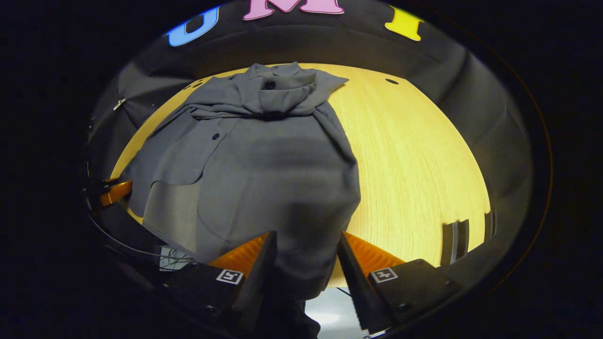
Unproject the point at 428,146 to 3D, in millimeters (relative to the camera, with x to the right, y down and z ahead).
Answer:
(241, -59, 209)

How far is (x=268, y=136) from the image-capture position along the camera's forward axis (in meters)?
0.214

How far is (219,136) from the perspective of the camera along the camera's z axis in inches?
8.52

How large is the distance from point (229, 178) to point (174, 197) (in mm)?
101

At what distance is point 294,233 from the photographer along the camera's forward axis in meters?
0.140

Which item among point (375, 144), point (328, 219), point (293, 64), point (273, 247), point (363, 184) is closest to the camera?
point (273, 247)

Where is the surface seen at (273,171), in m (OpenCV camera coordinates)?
(-0.035, -0.003, 0.181)

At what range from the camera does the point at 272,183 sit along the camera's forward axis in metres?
0.172

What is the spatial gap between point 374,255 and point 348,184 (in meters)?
0.096

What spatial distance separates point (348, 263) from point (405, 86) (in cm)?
66.0

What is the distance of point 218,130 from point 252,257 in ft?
0.767

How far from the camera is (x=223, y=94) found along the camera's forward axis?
0.238 metres

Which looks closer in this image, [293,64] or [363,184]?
[363,184]

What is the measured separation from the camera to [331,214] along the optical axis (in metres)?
0.150

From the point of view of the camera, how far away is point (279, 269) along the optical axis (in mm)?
116

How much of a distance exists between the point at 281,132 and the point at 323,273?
21.3 cm

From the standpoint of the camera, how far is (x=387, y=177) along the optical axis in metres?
0.177

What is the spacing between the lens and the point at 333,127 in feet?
0.698

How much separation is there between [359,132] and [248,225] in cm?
22.1

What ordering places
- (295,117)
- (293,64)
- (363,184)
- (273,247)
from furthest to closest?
(293,64), (295,117), (363,184), (273,247)

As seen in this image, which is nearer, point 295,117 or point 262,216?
point 262,216

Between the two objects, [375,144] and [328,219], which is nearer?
[328,219]

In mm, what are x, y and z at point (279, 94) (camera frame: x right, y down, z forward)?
(-34, -131, 193)
